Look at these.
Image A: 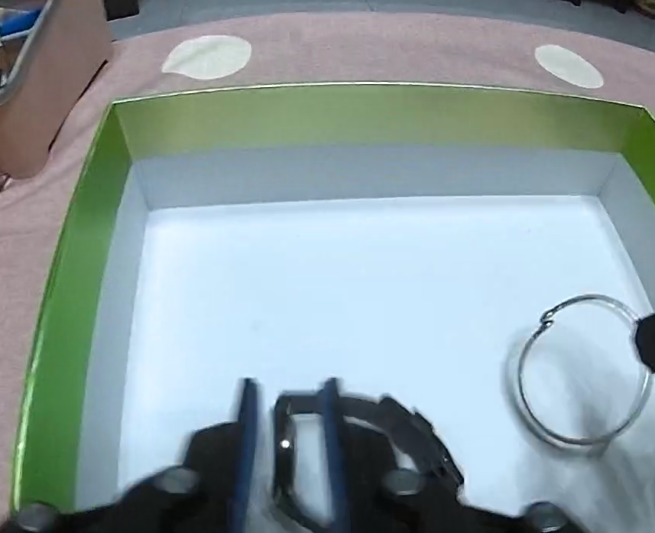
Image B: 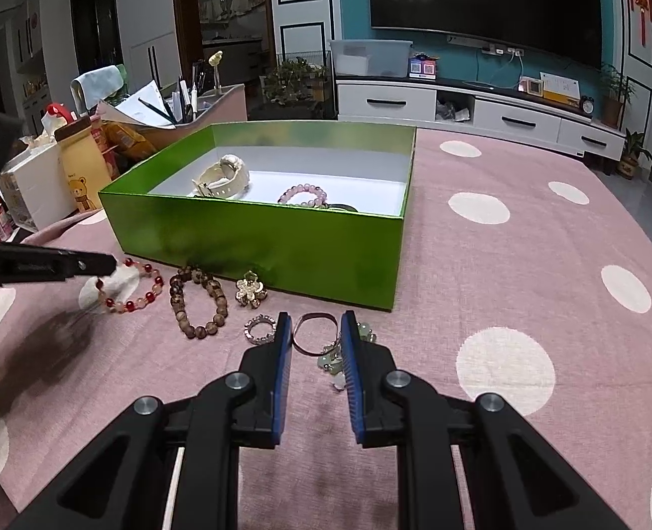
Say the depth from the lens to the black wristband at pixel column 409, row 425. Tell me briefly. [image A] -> Looks like 16.4 centimetres.
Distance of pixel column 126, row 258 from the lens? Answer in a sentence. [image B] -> Its depth is about 26.3 centimetres.
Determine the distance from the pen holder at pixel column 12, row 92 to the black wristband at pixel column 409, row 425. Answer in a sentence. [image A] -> My estimate is 26.9 centimetres.
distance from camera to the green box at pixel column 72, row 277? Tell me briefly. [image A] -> Approximately 14.1 centimetres.
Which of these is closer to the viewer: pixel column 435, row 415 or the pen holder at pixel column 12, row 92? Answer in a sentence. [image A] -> Pixel column 435, row 415 is nearer.
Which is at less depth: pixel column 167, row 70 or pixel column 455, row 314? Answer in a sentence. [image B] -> It's pixel column 455, row 314.
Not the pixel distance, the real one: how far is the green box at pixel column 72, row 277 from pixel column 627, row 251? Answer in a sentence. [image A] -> I'd say 28.3 centimetres.
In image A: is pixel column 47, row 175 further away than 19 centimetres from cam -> Yes.
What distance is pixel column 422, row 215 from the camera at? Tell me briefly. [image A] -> 24.6 centimetres, roughly.
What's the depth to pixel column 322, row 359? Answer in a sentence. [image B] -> Pixel column 322, row 359 sits about 18.4 centimetres away.
